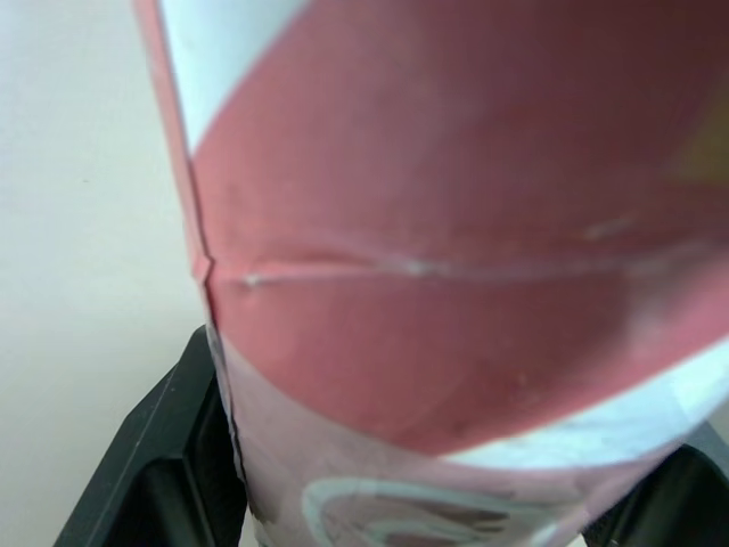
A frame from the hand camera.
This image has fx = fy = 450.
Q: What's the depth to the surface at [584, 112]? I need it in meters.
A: 0.063 m
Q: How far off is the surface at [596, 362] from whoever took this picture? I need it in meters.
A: 0.057 m
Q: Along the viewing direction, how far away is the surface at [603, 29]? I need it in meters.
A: 0.061 m
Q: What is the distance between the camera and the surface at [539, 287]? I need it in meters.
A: 0.060 m
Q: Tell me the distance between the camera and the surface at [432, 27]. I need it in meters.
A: 0.063 m
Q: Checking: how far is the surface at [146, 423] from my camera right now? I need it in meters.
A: 0.061 m
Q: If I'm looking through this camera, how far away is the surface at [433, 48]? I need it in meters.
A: 0.063 m
